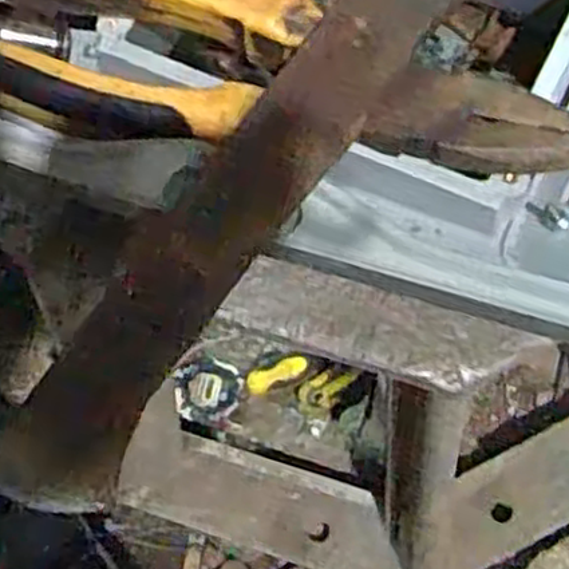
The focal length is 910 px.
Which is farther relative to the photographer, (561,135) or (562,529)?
(562,529)

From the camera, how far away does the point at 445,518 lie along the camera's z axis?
0.592 meters

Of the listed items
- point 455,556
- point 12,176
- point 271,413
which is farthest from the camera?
point 271,413

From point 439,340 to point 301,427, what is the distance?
1.208 ft

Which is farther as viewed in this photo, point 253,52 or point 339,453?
point 339,453

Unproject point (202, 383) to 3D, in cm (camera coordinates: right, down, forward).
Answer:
(-6.0, 7.2, 66.9)

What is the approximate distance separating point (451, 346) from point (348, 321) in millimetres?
34

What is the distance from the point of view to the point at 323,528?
60.4 cm

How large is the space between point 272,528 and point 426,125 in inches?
16.14

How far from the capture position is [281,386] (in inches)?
25.51

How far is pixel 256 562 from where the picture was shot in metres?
0.609

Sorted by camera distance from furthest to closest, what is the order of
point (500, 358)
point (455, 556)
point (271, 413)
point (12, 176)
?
point (271, 413) → point (455, 556) → point (500, 358) → point (12, 176)

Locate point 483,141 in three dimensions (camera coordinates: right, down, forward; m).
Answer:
(0.055, -0.040, 0.253)

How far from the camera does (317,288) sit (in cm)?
30.6

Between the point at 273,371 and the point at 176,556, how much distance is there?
142 millimetres

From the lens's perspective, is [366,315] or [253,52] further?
[366,315]

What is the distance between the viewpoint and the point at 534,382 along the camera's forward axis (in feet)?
2.167

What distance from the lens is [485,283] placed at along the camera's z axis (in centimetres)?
23.3

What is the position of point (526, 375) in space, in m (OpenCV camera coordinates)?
(0.176, 0.066, 0.665)

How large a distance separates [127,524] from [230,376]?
0.126 meters

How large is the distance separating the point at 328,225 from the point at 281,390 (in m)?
0.419

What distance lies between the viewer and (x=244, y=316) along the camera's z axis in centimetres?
30.6

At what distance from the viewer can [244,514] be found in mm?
609
